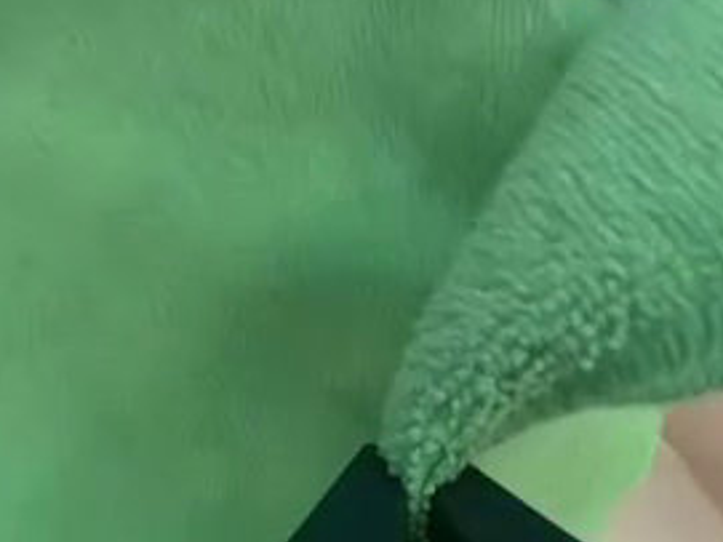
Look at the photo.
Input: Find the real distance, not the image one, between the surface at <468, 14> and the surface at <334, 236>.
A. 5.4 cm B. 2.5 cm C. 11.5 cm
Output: A
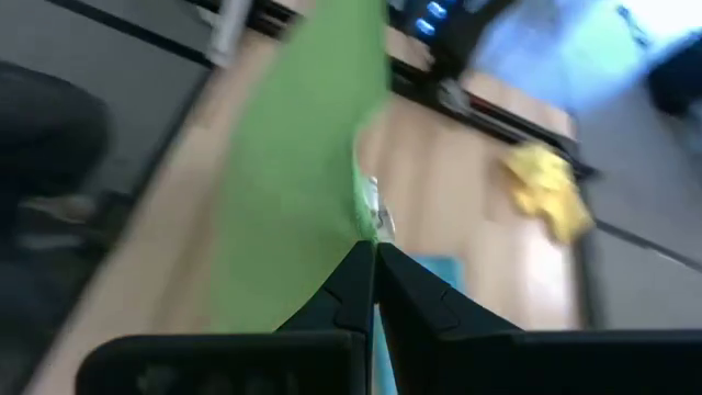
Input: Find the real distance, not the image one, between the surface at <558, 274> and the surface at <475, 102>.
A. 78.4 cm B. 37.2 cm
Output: B
